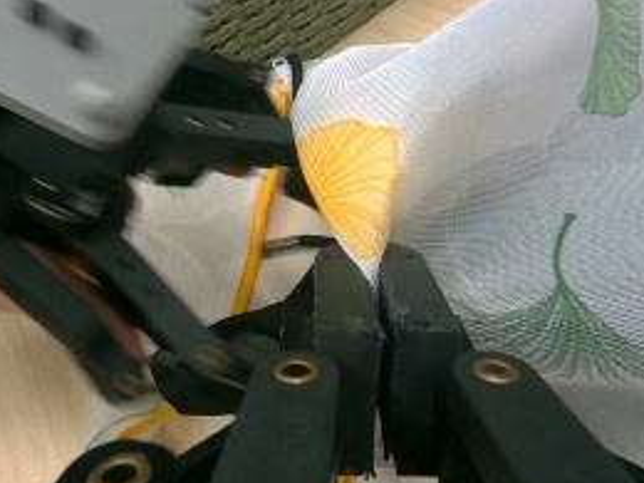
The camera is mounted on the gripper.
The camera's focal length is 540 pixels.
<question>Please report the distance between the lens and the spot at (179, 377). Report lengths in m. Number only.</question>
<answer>0.142</answer>
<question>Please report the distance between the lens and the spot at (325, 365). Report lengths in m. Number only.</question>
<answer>0.072</answer>
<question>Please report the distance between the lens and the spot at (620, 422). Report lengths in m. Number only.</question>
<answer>0.174</answer>
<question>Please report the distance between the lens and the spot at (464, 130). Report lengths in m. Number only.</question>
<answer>0.155</answer>
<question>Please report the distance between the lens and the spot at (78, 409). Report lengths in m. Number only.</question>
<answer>0.252</answer>
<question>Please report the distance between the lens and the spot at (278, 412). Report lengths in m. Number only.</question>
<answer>0.063</answer>
